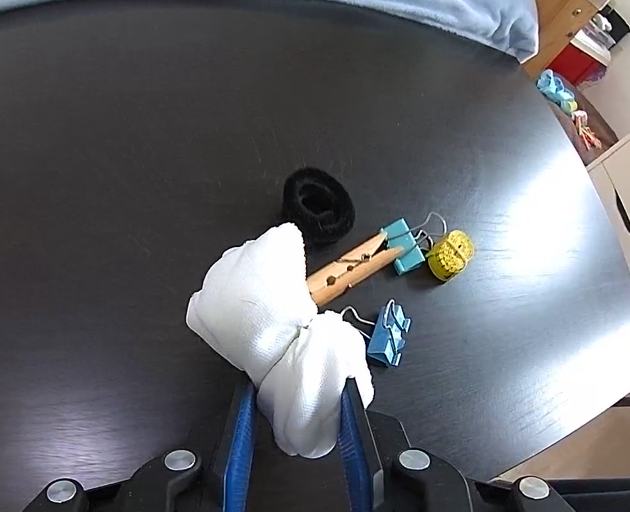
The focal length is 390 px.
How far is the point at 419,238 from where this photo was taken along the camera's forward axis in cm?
21.6

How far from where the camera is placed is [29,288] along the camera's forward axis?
13.9 centimetres

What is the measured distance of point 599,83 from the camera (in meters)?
1.237

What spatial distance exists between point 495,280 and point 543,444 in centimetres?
10.6

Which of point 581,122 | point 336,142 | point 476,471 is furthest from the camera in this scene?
point 581,122

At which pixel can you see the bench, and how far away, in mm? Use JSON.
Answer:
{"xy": [68, 175], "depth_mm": 167}

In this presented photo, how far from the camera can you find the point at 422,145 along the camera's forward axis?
0.830 ft

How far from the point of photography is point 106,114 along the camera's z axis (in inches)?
7.40

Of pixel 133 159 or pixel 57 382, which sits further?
pixel 133 159

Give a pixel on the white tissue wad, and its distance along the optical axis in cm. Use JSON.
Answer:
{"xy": [280, 322], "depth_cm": 10.6}

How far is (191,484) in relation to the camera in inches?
2.74

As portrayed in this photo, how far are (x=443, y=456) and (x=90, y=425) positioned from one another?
160 mm

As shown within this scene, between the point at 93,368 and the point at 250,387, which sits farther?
the point at 93,368

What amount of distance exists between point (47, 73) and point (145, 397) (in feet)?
0.682

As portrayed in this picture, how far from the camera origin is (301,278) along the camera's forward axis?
0.115 meters

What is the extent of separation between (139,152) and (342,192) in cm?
10.6

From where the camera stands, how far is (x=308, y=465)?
147mm

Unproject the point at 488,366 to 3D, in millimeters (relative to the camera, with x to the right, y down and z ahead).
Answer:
(96, 59, 196)

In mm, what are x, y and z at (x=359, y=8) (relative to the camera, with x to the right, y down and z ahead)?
(45, -238, 323)
